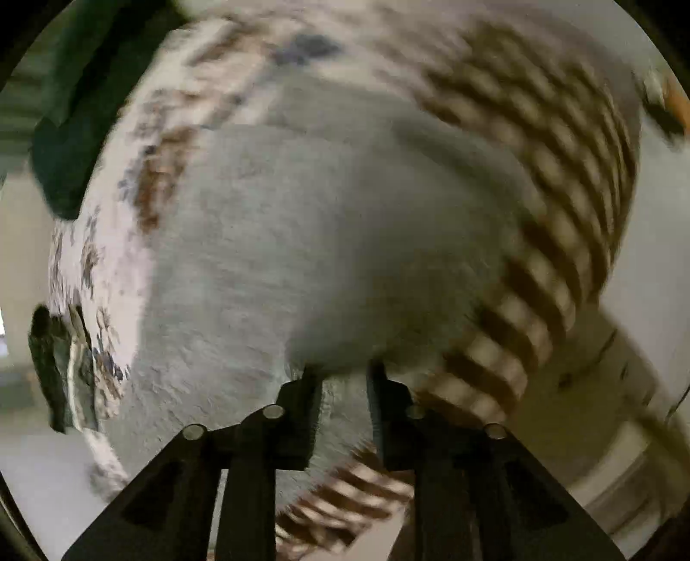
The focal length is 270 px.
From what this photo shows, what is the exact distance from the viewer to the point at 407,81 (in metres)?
0.123

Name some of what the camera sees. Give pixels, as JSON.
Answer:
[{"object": "dark green cloth", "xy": [77, 129]}]

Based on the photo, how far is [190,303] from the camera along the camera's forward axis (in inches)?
6.62

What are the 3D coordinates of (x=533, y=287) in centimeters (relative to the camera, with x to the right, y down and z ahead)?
(9.9, -0.2, 11.6)

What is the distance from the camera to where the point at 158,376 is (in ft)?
0.608

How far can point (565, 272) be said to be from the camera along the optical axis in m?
0.109

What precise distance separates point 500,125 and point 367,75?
9.0cm

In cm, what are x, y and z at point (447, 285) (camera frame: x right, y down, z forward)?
(5.1, -0.3, 12.6)

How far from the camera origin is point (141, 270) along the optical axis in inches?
8.12

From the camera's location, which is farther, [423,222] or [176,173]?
[176,173]

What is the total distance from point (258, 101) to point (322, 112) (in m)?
0.065

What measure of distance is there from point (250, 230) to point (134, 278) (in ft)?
0.579

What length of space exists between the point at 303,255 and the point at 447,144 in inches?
3.91

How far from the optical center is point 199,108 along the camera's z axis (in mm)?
192

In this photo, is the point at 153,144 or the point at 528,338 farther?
the point at 153,144

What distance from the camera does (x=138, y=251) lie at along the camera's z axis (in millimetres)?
208

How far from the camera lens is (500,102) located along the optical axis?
0.105 m

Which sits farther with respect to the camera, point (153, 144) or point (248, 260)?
point (153, 144)
